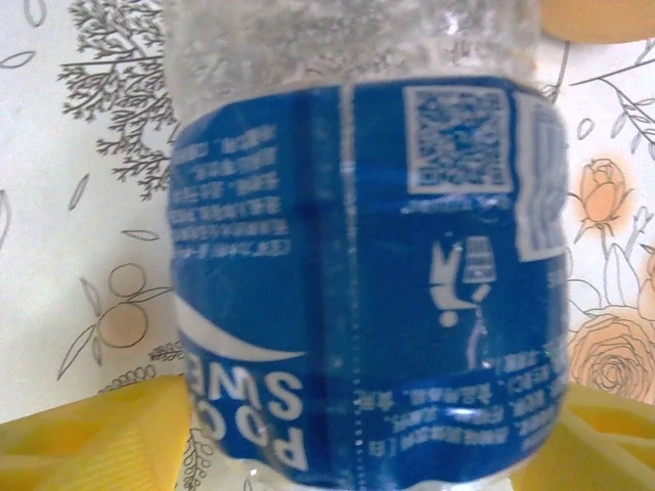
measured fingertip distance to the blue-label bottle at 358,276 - 5.4 cm.
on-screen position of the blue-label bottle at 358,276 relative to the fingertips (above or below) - Above.
